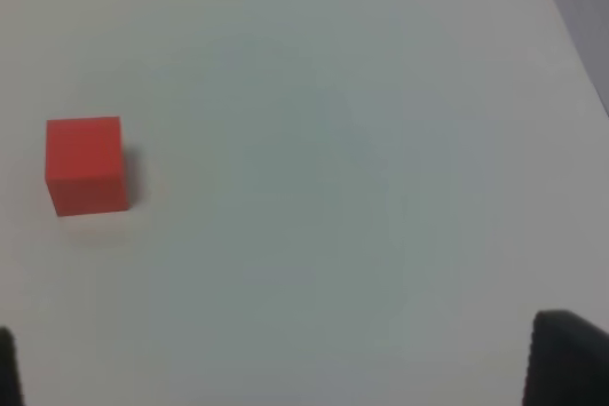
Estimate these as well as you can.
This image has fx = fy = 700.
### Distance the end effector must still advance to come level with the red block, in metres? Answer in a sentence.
That'd be 0.246 m.

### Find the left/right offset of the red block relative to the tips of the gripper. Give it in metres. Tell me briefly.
From here, 0.081 m left.

